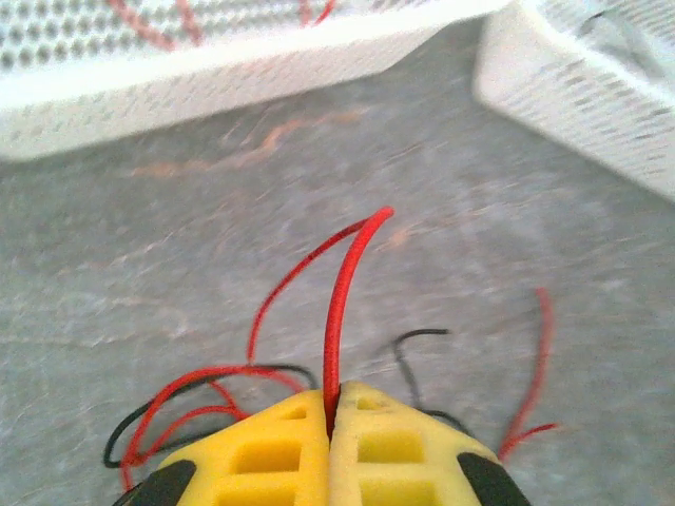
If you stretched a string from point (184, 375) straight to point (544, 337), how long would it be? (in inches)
Just about 10.3 inches.

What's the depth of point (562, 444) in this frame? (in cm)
Somewhere near 29.6 centimeters.

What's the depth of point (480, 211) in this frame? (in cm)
I'd say 33.0 centimeters.

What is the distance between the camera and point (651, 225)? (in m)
0.390 meters, roughly.

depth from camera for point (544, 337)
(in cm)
Somewhere near 31.6 centimeters.

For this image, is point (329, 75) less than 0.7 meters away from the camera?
Yes.

